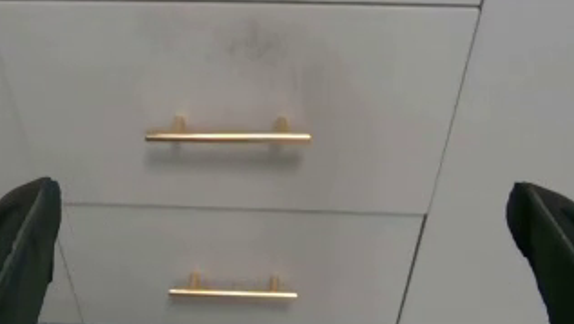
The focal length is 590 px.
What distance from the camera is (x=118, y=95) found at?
51.0 cm

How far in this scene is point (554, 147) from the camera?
53.6 centimetres

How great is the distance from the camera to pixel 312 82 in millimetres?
498

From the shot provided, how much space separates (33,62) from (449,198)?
39.4 cm

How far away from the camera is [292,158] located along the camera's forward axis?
544 mm

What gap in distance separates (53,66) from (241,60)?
16.0 centimetres

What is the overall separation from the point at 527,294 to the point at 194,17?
0.46 m

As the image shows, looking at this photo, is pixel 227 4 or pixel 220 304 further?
pixel 220 304

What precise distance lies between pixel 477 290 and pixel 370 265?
0.412 ft

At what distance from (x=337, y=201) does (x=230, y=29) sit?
0.651ft

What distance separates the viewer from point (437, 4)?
46.0 centimetres

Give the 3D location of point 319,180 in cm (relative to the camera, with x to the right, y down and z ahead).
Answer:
(2.9, 1.8, 55.9)

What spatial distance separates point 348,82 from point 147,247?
28.2 centimetres

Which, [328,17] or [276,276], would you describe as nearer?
[328,17]

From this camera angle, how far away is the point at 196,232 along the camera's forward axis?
606 mm

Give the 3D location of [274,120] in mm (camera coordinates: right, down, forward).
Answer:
(-12, -35, 521)

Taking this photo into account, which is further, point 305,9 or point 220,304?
point 220,304

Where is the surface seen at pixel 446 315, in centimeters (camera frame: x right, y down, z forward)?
(18.1, 17.7, 67.7)

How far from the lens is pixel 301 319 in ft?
2.25

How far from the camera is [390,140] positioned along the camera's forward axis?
53.0 centimetres

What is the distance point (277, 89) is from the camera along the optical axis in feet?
1.65
